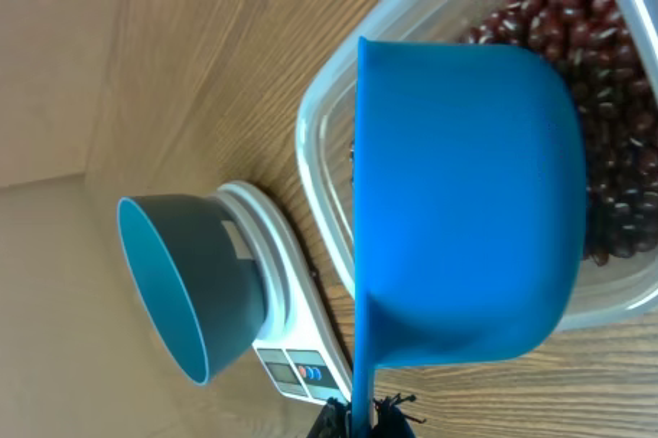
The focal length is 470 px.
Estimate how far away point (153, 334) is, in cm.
104.2
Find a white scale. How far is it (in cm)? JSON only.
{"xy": [296, 345], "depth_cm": 41.5}
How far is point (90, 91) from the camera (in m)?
0.703
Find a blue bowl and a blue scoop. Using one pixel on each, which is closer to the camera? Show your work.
Blue bowl: at (199, 287), depth ≈ 32.6 cm
Blue scoop: at (469, 164), depth ≈ 9.0 cm
Depths: 9.0 < 32.6
Closer: blue scoop
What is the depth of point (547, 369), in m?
0.242
